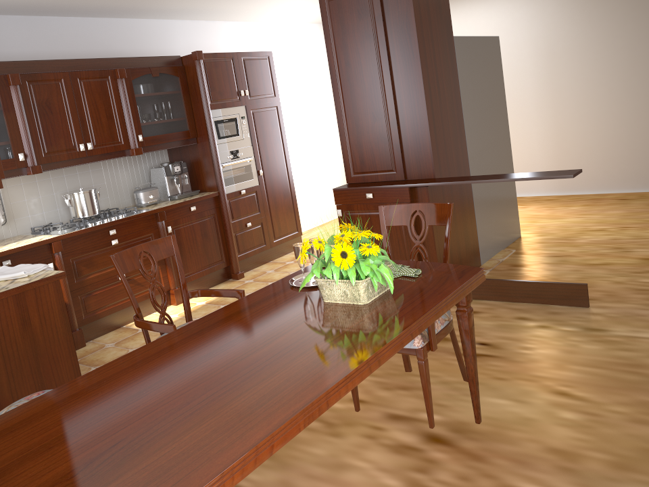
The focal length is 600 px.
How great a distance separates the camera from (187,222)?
5038mm

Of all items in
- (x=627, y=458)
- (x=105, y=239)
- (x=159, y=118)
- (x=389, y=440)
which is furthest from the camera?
(x=159, y=118)

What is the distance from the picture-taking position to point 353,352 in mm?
1552

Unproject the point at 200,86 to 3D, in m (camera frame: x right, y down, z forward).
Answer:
(-1.07, -1.35, 5.05)

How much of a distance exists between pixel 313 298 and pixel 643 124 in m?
5.54

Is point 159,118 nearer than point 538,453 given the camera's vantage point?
No

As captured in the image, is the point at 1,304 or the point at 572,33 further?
the point at 572,33

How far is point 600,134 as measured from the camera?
647 cm

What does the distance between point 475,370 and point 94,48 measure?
4.29 meters

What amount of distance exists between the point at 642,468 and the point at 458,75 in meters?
3.00

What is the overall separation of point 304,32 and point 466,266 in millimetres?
5720

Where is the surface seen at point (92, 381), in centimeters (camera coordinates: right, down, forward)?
(-62, 37, 164)

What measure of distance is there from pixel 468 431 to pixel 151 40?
4467 millimetres

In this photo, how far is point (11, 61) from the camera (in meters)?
3.98

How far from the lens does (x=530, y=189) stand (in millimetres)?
7091

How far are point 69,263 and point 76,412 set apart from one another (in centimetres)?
301

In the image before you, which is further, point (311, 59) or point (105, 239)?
point (311, 59)

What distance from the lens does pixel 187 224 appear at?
5.04 m

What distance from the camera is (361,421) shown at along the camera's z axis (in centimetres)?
273

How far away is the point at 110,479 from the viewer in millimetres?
1154

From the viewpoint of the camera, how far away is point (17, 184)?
4.47 meters

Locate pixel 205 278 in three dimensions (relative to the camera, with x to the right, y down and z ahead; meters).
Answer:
(-1.04, 0.30, 5.23)

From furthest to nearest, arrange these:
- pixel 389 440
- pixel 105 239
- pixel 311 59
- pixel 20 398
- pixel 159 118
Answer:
1. pixel 311 59
2. pixel 159 118
3. pixel 105 239
4. pixel 20 398
5. pixel 389 440
